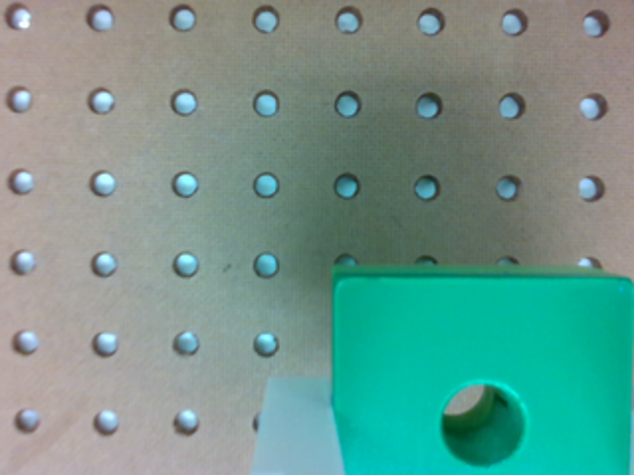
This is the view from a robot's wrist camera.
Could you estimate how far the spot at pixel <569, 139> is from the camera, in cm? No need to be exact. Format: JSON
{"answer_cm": 18}
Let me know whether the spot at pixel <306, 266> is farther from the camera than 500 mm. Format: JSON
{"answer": false}
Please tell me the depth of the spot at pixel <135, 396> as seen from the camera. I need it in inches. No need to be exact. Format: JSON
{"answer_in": 7}
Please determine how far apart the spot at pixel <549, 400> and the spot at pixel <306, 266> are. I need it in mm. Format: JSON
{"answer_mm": 87}
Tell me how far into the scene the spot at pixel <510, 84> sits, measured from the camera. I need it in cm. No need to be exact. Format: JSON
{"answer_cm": 18}
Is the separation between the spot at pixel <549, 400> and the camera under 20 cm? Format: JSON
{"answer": true}
